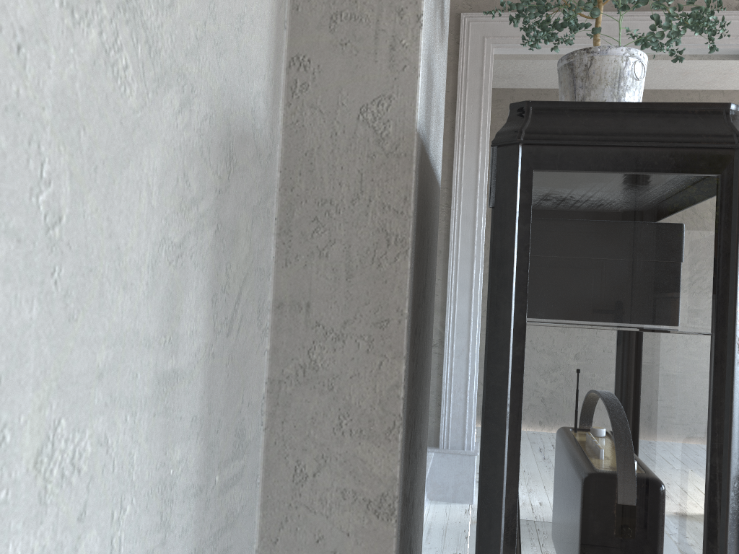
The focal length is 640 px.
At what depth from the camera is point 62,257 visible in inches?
18.1

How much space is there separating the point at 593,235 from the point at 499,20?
3.49 meters

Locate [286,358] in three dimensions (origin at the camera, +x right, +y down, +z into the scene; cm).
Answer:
(-16, 11, 90)

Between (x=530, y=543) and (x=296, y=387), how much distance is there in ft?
1.20

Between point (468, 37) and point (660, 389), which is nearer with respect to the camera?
point (660, 389)

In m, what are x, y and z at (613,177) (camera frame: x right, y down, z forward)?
(0.27, -0.12, 0.78)

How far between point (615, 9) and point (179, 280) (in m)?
3.90

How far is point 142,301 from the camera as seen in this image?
57 centimetres

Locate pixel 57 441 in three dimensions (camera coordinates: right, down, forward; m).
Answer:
(-0.25, 0.12, 0.46)

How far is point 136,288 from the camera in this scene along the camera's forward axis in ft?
1.83

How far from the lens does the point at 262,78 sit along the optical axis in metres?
0.84

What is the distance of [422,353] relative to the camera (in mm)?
1113

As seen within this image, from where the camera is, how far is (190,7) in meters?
0.63

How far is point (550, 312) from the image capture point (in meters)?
0.79

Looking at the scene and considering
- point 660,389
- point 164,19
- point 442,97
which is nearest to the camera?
point 164,19

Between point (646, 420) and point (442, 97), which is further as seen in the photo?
point (442, 97)

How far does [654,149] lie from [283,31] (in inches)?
20.9

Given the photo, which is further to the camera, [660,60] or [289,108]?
[660,60]

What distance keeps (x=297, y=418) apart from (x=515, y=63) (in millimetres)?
5260

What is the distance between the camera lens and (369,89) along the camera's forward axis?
90 centimetres

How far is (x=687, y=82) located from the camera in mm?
5840

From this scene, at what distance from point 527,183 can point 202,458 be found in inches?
19.8

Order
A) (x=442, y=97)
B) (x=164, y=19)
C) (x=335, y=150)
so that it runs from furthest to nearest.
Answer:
(x=442, y=97) > (x=335, y=150) > (x=164, y=19)
